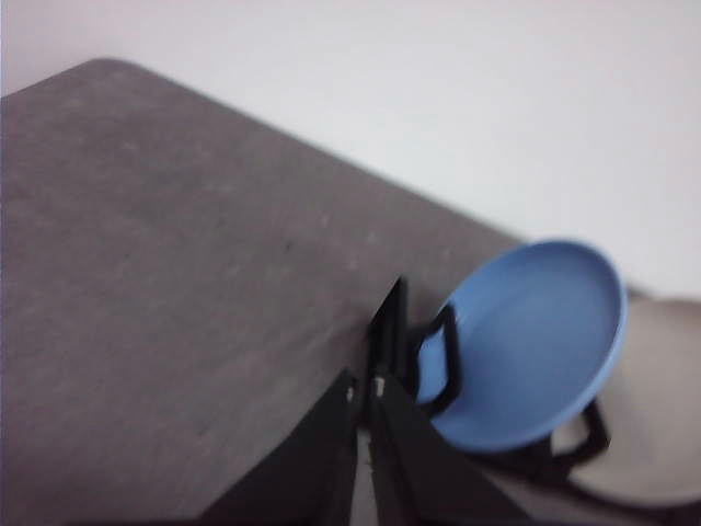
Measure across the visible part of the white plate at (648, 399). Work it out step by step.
Actual span ≈ 18.5 cm
Edge pixels: (635, 304), (635, 503)
Span in pixels = 503 - 304 = 199 px
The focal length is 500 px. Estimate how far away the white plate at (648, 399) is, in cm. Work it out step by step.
Distance = focal length × actual span / span in pixels = 500 × 18.5 / 199 = 46.5 cm
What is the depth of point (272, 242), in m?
0.552
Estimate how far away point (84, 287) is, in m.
0.406
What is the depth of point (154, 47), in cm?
73.4
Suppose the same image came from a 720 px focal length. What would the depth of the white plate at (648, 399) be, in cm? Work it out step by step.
Distance = focal length × actual span / span in pixels = 720 × 18.5 / 199 = 66.9 cm
